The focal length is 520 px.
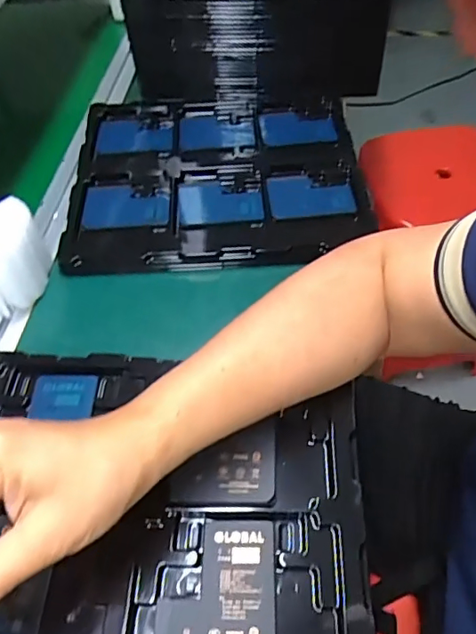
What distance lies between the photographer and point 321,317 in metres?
0.328

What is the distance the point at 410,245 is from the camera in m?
0.353

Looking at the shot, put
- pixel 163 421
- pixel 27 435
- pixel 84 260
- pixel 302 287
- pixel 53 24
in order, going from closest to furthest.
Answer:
pixel 27 435 → pixel 163 421 → pixel 302 287 → pixel 84 260 → pixel 53 24

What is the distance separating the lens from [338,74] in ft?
2.144

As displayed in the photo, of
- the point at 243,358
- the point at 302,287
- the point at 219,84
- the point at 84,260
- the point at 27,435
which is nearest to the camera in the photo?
the point at 27,435

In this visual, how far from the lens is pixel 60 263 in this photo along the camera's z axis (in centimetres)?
51.0

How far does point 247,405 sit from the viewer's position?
30.1 centimetres

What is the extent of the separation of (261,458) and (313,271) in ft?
0.425

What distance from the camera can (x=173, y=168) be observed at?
1.926 ft

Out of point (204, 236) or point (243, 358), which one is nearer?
point (243, 358)

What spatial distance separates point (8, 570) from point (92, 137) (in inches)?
20.89

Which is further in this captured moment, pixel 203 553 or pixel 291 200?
pixel 291 200

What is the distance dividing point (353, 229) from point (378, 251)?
0.185 metres

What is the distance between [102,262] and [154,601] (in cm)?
31.9

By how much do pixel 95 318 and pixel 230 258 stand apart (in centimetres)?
14.1

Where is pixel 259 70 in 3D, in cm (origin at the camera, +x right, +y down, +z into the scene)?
(2.8, -31.4, 65.9)

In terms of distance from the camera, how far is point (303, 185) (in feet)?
1.859

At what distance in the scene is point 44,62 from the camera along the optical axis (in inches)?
34.95

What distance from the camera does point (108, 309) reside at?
0.495 meters

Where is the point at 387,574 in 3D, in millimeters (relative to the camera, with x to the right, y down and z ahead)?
(143, 246, 486)

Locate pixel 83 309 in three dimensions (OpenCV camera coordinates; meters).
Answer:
(-0.146, -0.007, 0.495)

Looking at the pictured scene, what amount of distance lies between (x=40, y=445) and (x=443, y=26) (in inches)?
101.54

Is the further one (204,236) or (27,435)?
(204,236)
